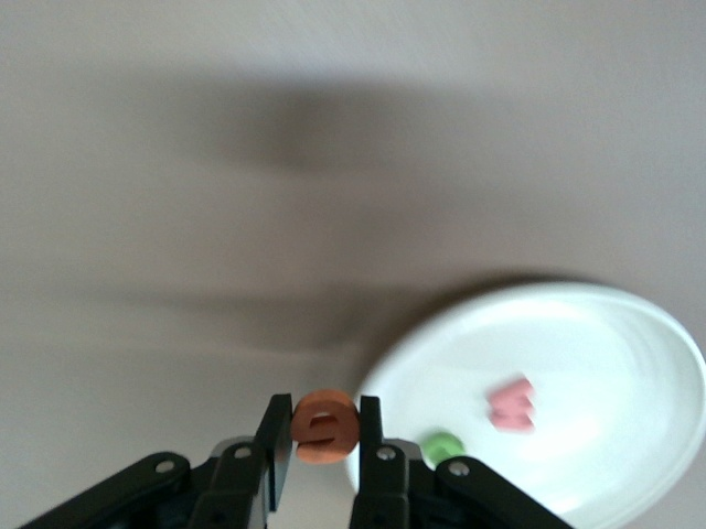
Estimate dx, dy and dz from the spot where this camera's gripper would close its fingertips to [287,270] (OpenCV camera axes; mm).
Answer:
(-23, -58, 50)

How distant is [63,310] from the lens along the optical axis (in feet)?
0.715

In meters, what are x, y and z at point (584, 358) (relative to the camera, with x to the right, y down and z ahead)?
(0.128, 0.052, 0.237)

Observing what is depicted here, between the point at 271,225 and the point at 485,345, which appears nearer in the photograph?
the point at 271,225

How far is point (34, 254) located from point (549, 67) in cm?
25.3

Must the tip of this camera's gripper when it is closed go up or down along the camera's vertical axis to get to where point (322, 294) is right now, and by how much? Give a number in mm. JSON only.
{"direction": "up", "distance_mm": 45}

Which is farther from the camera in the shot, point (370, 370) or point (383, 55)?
point (370, 370)

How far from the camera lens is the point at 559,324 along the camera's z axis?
0.227 metres

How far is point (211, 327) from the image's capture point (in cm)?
22.6

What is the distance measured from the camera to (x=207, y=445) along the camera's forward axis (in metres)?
0.259

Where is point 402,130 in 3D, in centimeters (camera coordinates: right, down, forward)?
(2.0, -6.0, 18.9)

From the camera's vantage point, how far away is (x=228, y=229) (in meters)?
0.204

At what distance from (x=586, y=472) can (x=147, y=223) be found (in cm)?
29.5

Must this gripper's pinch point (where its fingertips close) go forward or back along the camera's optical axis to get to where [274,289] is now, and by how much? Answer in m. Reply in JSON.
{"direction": "forward", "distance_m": 0.054}

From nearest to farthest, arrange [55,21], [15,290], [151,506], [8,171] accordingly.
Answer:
[151,506] < [55,21] < [8,171] < [15,290]

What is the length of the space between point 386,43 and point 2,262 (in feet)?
0.683

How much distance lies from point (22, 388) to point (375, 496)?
0.786ft

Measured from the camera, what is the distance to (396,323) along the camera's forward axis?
228mm

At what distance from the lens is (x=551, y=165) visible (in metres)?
0.198

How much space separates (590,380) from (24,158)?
0.309 m

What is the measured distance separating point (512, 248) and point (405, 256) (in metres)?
0.054

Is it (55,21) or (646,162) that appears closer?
(55,21)

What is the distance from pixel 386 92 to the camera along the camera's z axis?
0.182 m

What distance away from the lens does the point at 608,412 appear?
25.4 cm

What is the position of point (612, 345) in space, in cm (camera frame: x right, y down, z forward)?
(14.1, 4.4, 23.3)

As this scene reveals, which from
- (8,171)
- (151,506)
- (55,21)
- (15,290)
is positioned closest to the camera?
(151,506)

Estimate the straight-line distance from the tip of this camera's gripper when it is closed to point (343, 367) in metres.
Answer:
0.075
